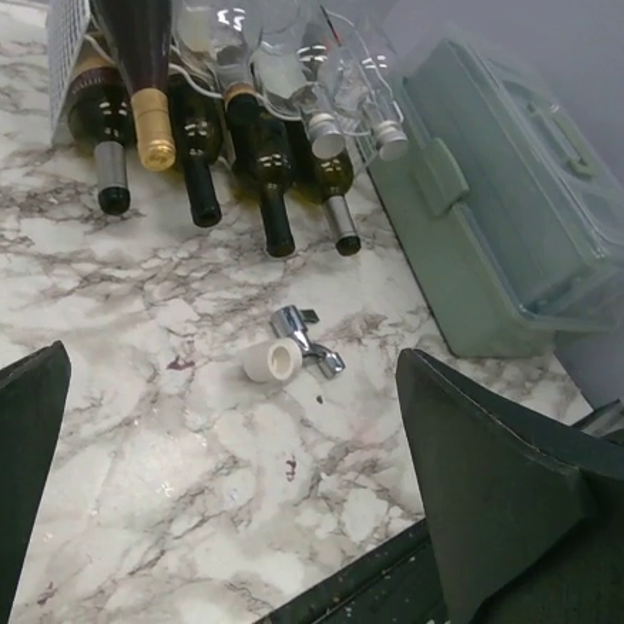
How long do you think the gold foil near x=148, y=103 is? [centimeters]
7.0 centimetres
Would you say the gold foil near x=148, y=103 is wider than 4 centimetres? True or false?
false
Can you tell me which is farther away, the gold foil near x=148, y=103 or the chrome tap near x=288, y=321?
the chrome tap
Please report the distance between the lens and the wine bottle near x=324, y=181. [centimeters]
66.8 centimetres
